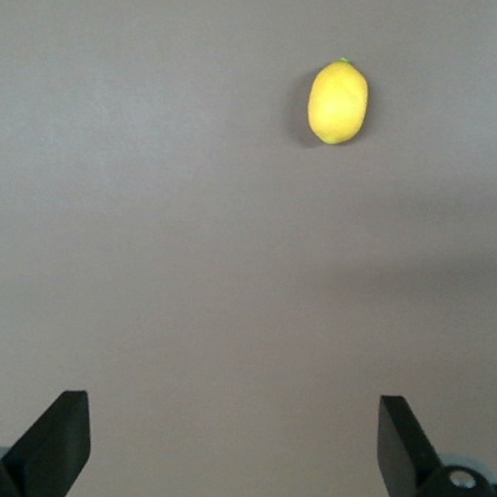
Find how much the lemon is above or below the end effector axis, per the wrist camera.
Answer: The gripper's vertical error to the lemon, expressed in its own frame, is 161 millimetres up.
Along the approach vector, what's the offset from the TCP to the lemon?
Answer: The fingertips would draw even with the lemon after a forward move of 361 millimetres.
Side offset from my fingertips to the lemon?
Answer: Measured sideways from the fingers, the position of the lemon is 82 millimetres right.
